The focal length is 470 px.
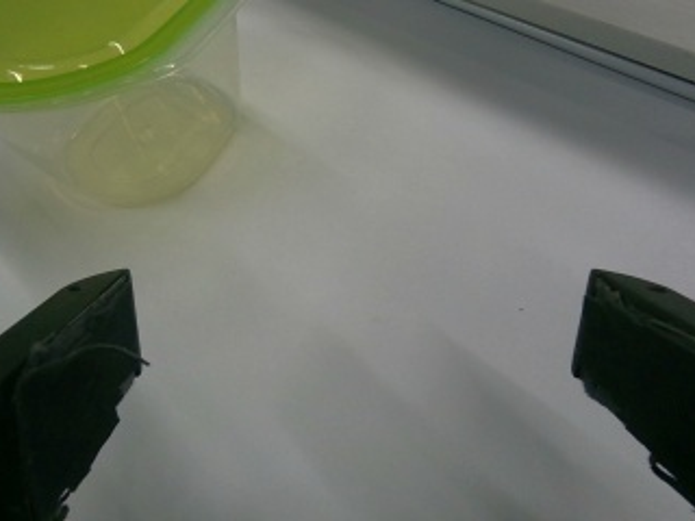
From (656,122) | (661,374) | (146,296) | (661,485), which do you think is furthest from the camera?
(656,122)

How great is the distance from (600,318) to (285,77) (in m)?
0.16

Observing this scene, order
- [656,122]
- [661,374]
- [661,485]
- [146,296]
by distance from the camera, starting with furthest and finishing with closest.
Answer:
[656,122], [146,296], [661,485], [661,374]

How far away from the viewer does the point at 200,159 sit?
17.8cm

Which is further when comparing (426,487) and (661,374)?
(426,487)

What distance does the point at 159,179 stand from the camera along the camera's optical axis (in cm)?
17.4

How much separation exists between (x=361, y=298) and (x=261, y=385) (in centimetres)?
3.9

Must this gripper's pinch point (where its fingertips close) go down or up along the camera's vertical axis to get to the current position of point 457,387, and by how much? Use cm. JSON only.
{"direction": "down", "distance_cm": 2.8}

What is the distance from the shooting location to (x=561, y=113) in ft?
0.58

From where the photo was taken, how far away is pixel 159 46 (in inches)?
4.74

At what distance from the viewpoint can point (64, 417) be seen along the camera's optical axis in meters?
0.06

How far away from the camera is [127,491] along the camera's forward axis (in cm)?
11.8

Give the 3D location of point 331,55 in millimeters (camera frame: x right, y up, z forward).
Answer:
(-7, 89, 204)

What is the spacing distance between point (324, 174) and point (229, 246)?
1.69 inches

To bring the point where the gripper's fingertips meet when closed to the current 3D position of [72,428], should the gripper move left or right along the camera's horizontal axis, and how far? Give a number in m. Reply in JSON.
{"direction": "left", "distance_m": 0.040}

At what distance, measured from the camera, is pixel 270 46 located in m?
0.21

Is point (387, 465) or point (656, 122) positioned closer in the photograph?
point (387, 465)

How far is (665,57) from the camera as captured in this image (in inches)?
6.72

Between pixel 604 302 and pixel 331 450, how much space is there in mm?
74

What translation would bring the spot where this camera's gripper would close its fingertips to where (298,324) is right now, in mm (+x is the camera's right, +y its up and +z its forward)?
(-15, -13, 27)

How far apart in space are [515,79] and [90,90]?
0.15 m

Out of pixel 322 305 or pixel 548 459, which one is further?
pixel 322 305

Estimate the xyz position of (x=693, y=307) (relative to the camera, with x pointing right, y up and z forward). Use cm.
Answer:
(5.4, -0.7, 7.7)

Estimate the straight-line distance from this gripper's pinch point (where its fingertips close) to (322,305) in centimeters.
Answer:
3.2

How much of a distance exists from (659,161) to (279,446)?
0.496 feet

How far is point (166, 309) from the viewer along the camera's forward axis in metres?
0.15

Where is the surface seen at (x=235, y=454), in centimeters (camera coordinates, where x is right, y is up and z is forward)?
(-2.9, -5.1, 12.2)
